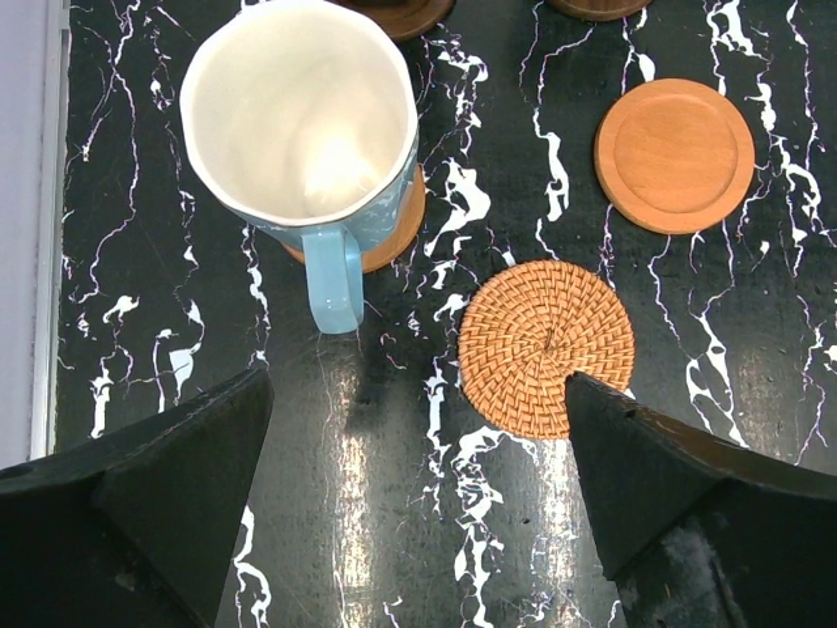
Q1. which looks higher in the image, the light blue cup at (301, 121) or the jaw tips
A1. the light blue cup at (301, 121)

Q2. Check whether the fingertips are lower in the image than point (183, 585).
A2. no

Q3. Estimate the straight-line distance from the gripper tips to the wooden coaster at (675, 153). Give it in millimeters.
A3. about 232 mm

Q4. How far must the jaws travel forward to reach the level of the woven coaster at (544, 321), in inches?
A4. about 3.9 in

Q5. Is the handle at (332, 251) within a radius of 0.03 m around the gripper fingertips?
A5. no

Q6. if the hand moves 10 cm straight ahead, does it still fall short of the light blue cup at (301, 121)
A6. yes

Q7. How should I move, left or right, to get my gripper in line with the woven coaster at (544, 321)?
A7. right

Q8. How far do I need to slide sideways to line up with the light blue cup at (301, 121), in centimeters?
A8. 5.1 cm left

